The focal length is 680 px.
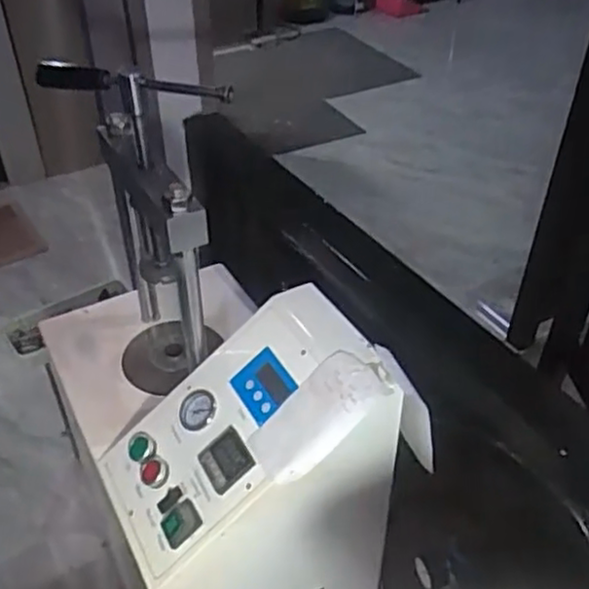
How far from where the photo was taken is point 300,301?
29.20 inches

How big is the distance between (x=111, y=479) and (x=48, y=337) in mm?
250

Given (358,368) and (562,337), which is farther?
(562,337)

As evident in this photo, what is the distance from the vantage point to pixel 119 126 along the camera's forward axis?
0.744 metres

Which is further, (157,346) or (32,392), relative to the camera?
(32,392)

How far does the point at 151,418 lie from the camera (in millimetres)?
746

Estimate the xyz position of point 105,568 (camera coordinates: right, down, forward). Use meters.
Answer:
(-0.405, 0.587, 1.452)

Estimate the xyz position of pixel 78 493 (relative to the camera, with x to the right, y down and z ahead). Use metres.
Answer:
(-0.503, 0.462, 1.576)

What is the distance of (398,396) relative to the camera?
0.642 meters

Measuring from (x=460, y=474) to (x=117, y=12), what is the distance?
2.668 ft

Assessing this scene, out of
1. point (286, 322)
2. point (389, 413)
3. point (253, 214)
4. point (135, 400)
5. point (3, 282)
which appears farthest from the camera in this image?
point (3, 282)

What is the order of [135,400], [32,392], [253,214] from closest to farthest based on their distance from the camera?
[135,400] → [253,214] → [32,392]

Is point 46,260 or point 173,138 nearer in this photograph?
point 173,138

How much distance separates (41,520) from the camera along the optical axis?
1529 millimetres

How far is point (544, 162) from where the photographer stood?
96.40 inches

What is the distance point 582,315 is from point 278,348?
1422 millimetres

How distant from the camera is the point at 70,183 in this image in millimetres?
2417

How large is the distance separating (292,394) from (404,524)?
22.5 cm

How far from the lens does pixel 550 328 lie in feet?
6.379

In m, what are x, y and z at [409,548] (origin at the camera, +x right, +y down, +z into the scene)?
(0.128, 0.284, 0.765)

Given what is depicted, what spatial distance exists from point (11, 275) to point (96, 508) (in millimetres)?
926

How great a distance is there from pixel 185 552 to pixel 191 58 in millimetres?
687

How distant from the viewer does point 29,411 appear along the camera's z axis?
68.81 inches
